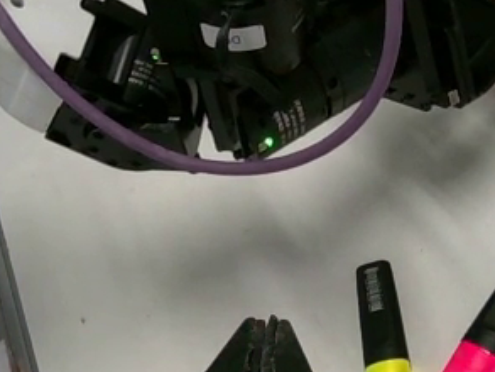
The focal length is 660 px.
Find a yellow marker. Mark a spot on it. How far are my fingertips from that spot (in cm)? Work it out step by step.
Where the fingertips would meet: pixel (268, 335), depth ≈ 14.9 cm
Yellow marker: pixel (384, 340), depth ≈ 39.9 cm
Ahead = object depth − fingertip depth = 39.9 − 14.9 = 25.0 cm
Right of the fingertips ≈ 5.9 cm
Down from the fingertips ≈ 3.1 cm
Straight-line distance = √(ahead² + right² + down²) = √(25.0² + 5.9² + 3.1²) = 25.9 cm
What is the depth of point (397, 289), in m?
0.430
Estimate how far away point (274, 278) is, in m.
0.476
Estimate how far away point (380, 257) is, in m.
0.448
